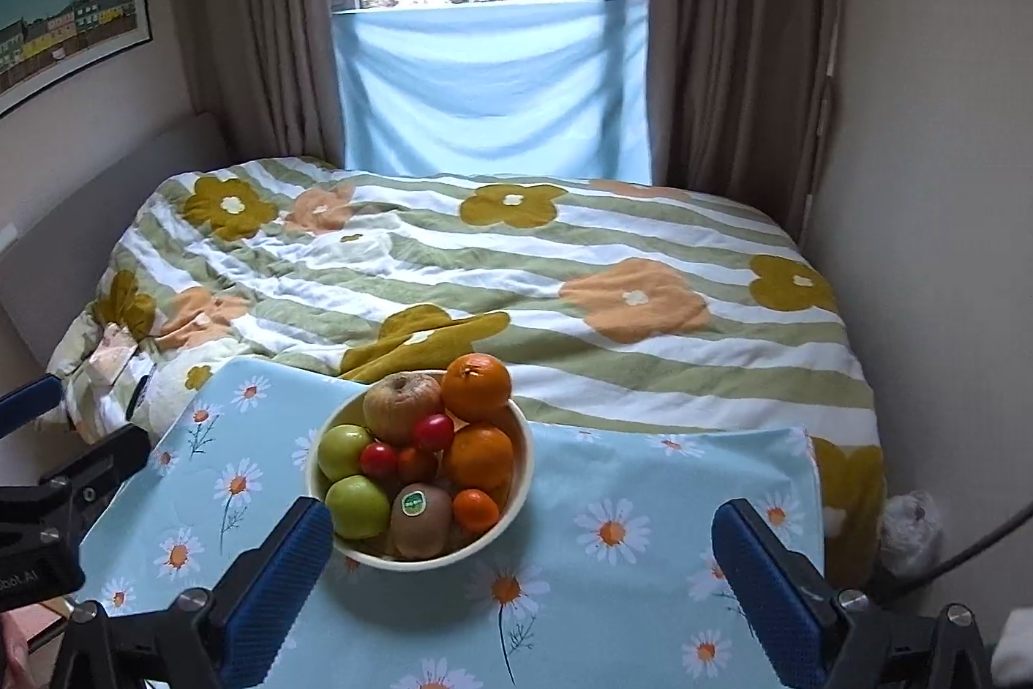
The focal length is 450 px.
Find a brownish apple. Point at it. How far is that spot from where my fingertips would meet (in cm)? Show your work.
Where the fingertips would meet: at (523, 500), depth ≈ 12.9 cm
Brownish apple: at (402, 406), depth ≈ 35.9 cm
Forward = object depth − fingertip depth = 35.9 − 12.9 = 23.0 cm
Right of the fingertips ≈ -9.7 cm
Down from the fingertips ≈ -1.2 cm
Distance = √(forward² + right² + down²) = √(23.0² + (-9.7)² + (-1.2)²) = 25.0 cm
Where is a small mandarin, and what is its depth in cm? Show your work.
Location: (477, 508)
Edges: (458, 492), (490, 528)
Size in pixels = √((490 − 458)² + (528 − 492)²) = 48 px
Real size ≈ 3.6 cm
Distance = focal length × real size ÷ size in pixels = 450 × 3.6 ÷ 48 = 33.8 cm
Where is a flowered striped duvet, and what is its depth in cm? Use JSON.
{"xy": [519, 272], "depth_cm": 91.8}
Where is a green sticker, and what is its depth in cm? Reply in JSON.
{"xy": [414, 502], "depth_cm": 32.4}
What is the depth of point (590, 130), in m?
1.364
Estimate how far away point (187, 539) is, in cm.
33.4
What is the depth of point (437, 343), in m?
0.748
